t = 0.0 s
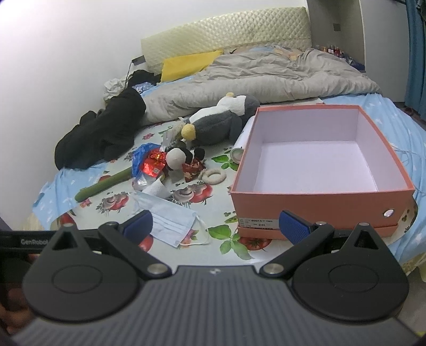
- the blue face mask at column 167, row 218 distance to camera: 43.9 centimeters
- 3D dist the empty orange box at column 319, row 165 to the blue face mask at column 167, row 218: 40.1 centimeters
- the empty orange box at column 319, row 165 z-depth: 46.3 centimeters
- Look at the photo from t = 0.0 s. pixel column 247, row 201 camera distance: 30.1 centimeters
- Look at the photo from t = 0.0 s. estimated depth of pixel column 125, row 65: 200.2 centimeters
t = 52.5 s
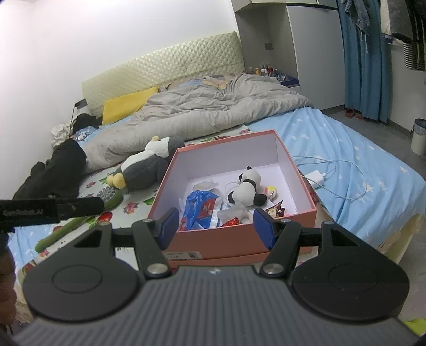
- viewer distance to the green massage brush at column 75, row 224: 55.9 centimeters
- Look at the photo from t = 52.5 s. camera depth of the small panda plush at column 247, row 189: 47.1 centimeters
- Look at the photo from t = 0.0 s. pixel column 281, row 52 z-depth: 113.6 centimeters
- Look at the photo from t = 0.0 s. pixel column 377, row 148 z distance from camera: 32.9 centimeters
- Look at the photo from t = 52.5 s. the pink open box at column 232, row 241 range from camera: 31.6 centimeters
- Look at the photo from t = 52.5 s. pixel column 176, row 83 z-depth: 195.1 centimeters
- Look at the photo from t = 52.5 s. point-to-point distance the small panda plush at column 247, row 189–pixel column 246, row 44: 205.2 centimeters
